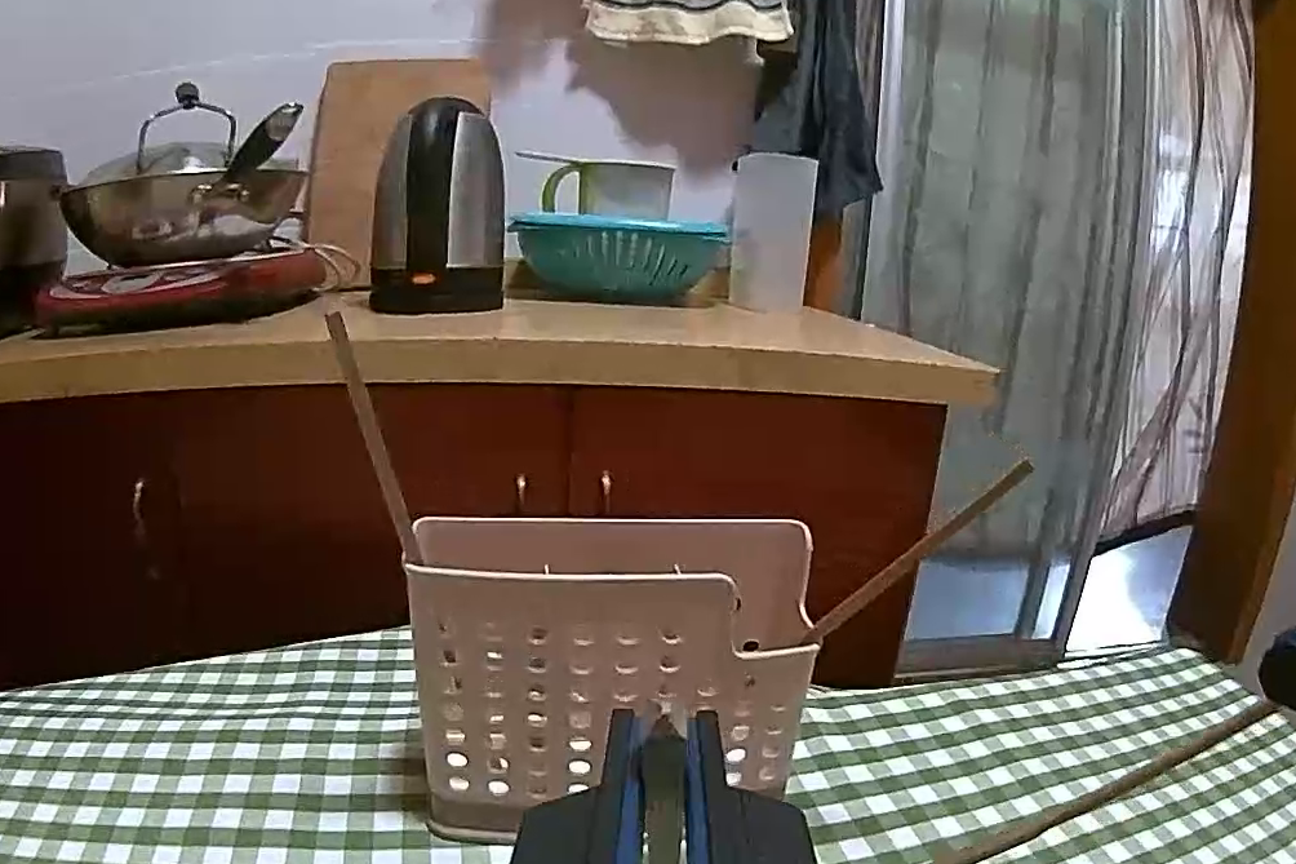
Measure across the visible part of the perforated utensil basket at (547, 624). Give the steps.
True size ≈ 17.7 cm
Edge pixels: (418, 680), (815, 652)
Apparent size = √((815 - 418)² + (680 - 652)²) = 398 px
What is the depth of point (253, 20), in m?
0.905
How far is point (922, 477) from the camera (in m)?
0.769
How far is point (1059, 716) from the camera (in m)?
0.500
